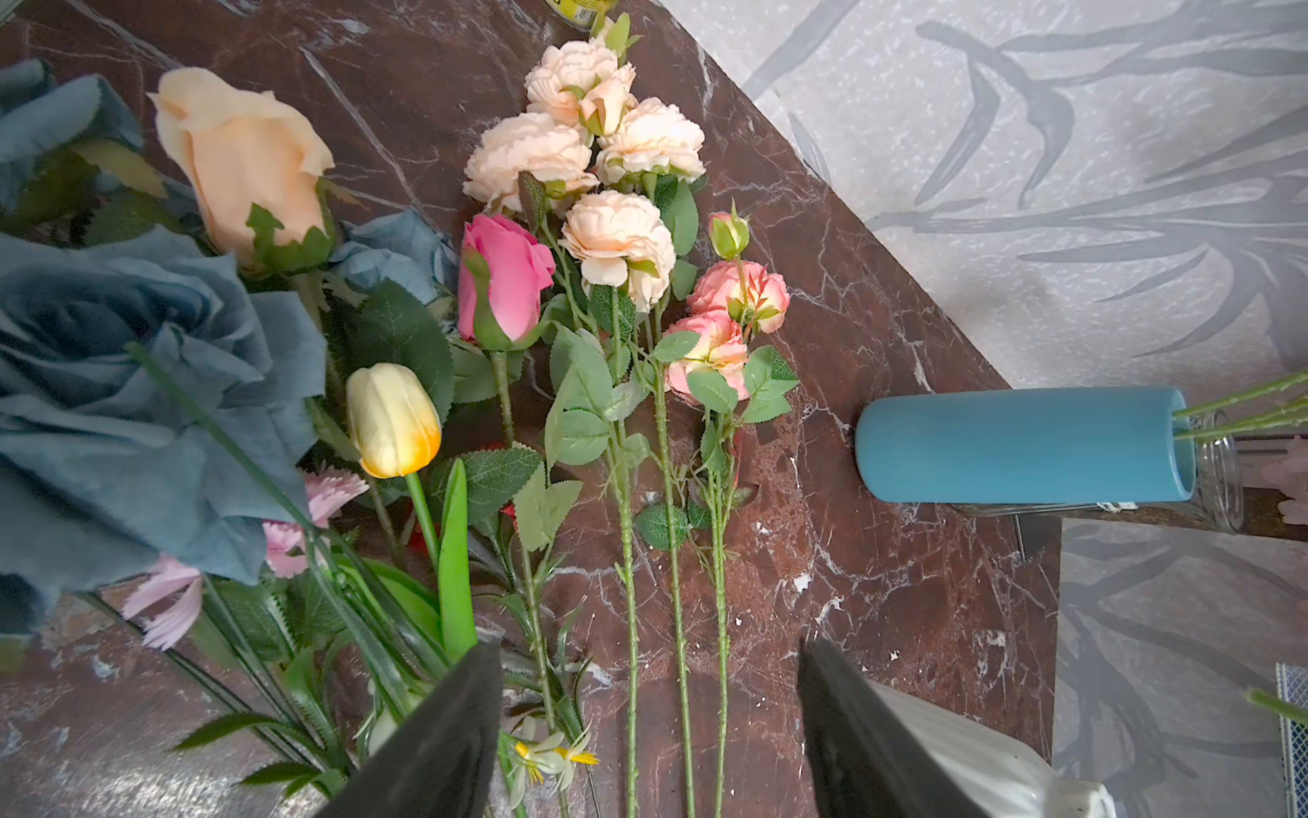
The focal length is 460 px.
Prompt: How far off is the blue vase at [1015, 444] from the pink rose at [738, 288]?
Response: Approximately 24.0 centimeters.

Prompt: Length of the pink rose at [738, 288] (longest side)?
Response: I'd put the pink rose at [738, 288] at 6.9 centimeters.

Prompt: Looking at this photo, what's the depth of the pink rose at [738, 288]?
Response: Maybe 33.4 centimeters.

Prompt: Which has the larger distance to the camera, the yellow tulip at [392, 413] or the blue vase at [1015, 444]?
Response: It's the blue vase.

